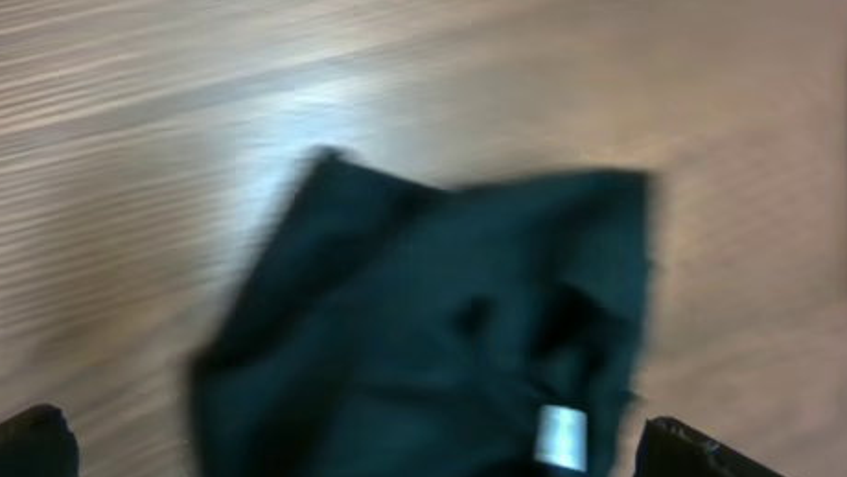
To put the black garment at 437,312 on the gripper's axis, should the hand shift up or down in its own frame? down
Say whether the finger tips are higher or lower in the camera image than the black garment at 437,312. Lower
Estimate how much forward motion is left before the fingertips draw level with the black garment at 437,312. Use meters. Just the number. 0.151
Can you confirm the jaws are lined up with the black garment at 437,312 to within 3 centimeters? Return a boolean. False
